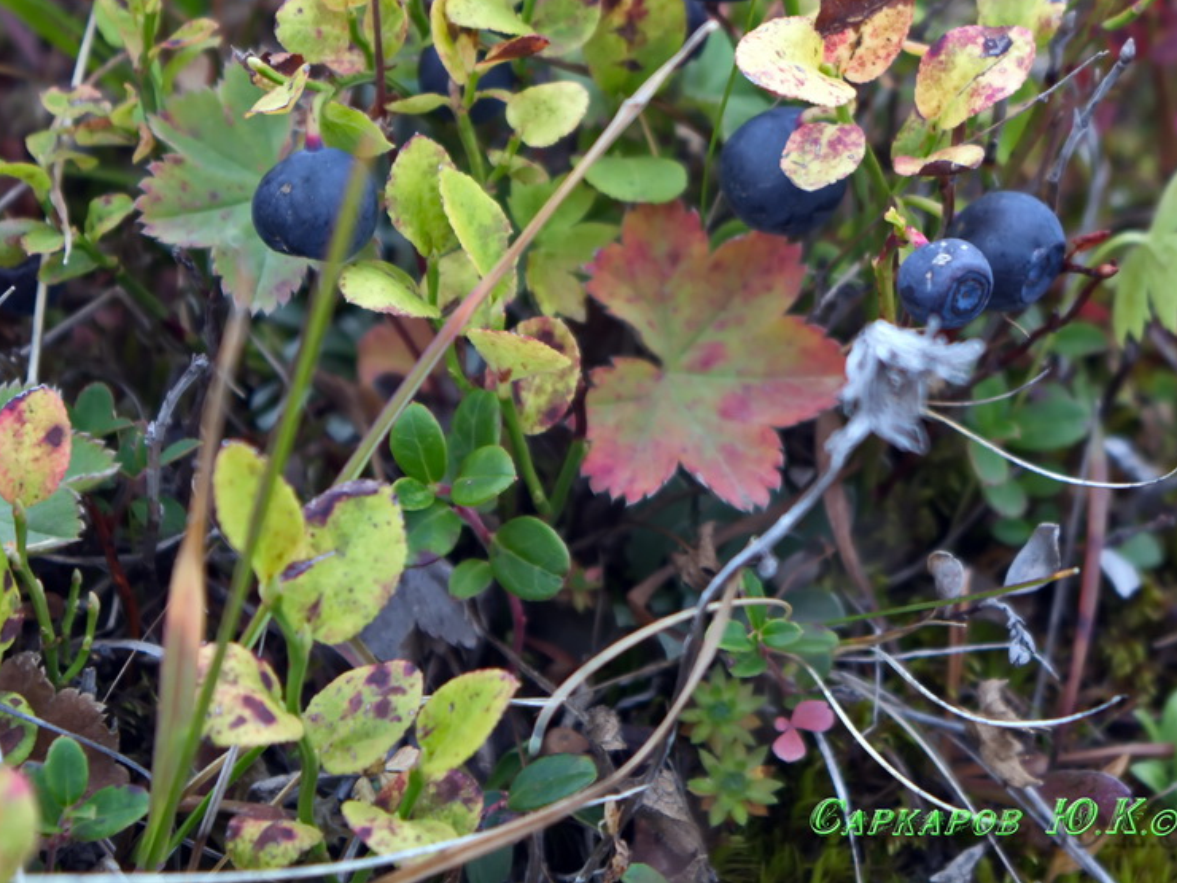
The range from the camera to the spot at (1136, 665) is 0.174 m.
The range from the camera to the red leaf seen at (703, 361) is 0.152 m.
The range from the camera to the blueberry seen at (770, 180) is 0.143 m.
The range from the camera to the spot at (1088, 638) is 0.170 m.
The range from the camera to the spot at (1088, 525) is 0.174 m.
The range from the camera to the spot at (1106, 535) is 0.173 m.
